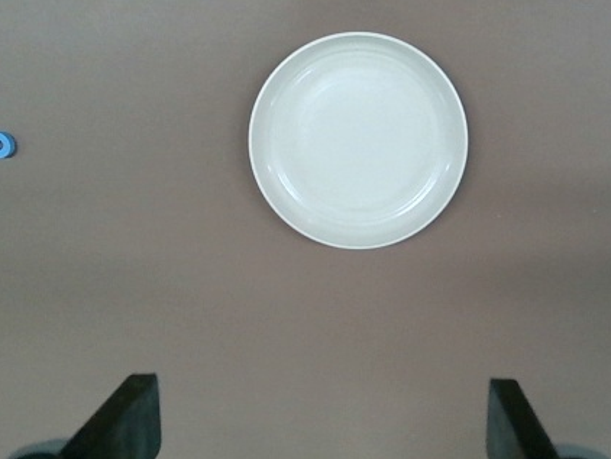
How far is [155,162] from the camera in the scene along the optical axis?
555 mm

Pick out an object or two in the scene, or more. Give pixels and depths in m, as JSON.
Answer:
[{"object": "beige plate", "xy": [358, 141], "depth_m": 0.520}]

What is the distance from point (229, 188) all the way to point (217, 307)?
126 mm

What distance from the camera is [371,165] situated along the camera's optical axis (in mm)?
526

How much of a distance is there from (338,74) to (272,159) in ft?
0.327

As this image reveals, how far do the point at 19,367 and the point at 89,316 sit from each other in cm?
10.1

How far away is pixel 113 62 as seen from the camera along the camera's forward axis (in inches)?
20.90

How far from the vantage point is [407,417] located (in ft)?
1.985

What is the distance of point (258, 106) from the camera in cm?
50.2

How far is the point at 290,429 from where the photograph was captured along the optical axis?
2.051ft

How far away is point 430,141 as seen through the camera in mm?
511

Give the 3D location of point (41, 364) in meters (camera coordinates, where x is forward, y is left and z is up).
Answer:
(0.635, 0.277, -0.141)

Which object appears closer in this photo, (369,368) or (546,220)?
(546,220)

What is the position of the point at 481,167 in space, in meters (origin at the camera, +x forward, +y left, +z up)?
(0.518, -0.168, 0.059)

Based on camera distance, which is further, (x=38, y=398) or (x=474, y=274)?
(x=38, y=398)

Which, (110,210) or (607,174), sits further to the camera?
(110,210)

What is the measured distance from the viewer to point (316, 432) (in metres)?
0.622

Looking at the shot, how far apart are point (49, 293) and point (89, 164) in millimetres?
146
